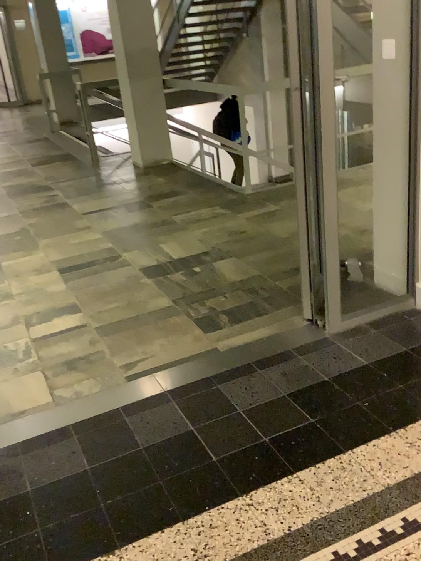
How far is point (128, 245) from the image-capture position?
426 cm

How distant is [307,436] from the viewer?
216cm

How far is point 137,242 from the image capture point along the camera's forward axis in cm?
431

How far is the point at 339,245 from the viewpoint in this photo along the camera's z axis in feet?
11.0

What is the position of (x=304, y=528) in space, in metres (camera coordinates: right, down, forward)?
(0.27, 0.72, 1.79)

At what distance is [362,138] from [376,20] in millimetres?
1388

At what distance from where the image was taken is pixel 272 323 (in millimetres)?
2953

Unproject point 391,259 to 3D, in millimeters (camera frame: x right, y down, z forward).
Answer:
(903, -103, 3051)

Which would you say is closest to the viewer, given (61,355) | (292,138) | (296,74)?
(296,74)

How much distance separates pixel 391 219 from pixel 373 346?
0.68 meters

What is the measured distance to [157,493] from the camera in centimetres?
199

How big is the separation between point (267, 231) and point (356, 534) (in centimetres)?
272

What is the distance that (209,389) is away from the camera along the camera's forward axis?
250cm

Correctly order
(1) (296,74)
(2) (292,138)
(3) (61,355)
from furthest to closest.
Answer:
1. (3) (61,355)
2. (2) (292,138)
3. (1) (296,74)

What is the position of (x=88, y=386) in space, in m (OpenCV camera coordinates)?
(-0.52, 0.45, 2.62)

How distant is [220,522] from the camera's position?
6.06ft

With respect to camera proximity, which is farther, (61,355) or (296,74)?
(61,355)

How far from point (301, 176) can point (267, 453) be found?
48.1 inches

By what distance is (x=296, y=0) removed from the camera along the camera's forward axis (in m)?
2.32

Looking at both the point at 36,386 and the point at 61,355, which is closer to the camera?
the point at 36,386

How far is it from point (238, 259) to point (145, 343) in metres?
1.09

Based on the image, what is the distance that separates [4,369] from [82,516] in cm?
110
